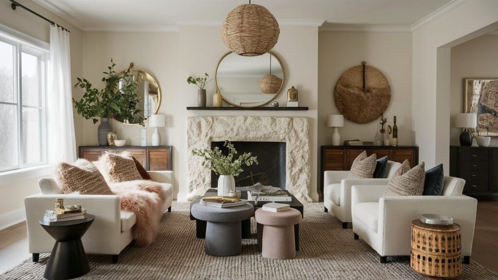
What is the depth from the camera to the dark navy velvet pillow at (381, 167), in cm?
427.0
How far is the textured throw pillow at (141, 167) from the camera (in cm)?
456.6
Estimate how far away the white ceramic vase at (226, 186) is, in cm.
372.3
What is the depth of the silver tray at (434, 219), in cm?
269.1
